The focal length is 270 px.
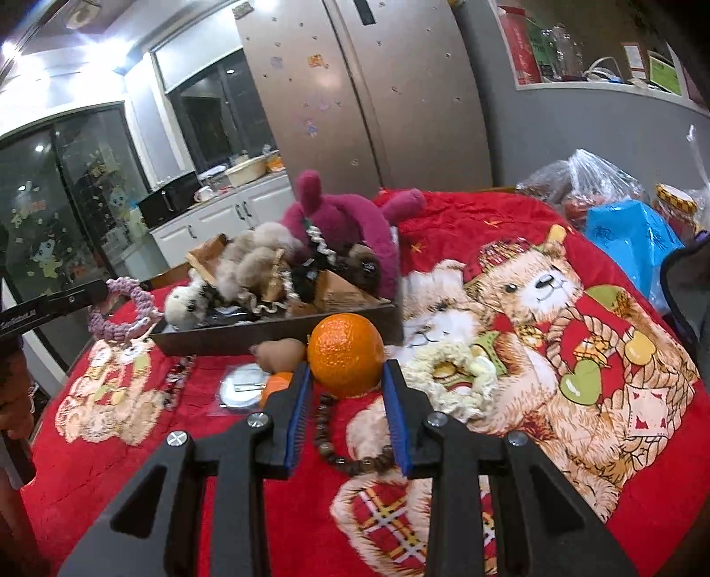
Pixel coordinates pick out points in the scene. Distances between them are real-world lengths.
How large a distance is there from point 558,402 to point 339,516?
6.02 inches

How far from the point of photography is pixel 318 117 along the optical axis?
935 millimetres

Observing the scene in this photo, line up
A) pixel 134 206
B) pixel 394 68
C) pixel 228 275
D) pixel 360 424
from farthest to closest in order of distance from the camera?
pixel 134 206
pixel 394 68
pixel 228 275
pixel 360 424

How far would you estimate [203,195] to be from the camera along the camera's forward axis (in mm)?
1644

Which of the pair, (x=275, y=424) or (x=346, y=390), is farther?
(x=346, y=390)

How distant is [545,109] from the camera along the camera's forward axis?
20.24 inches

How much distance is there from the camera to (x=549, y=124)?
1.748ft

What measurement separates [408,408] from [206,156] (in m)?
2.433

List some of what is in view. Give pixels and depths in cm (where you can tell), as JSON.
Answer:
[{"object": "box", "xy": [266, 331], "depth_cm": 23.1}, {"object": "wooden bead string", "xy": [350, 462]}]

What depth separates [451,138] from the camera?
93.3 centimetres

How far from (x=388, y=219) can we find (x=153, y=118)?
246.4 centimetres

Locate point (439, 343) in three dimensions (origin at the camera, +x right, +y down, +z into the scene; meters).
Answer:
(0.071, 0.036, 0.201)

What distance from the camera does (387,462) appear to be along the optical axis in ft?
0.452

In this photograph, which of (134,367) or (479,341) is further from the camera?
(134,367)

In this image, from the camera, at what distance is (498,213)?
343mm

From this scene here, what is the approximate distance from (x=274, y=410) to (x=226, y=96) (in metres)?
2.307

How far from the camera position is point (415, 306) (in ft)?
0.817

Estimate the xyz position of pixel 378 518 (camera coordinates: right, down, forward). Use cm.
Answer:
(1.7, 12.2, 11.3)
